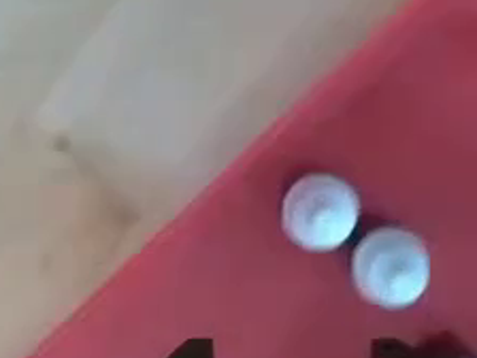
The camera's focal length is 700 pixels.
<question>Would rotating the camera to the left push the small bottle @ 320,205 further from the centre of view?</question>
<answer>Yes</answer>
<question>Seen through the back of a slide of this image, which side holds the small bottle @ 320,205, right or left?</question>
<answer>Left</answer>
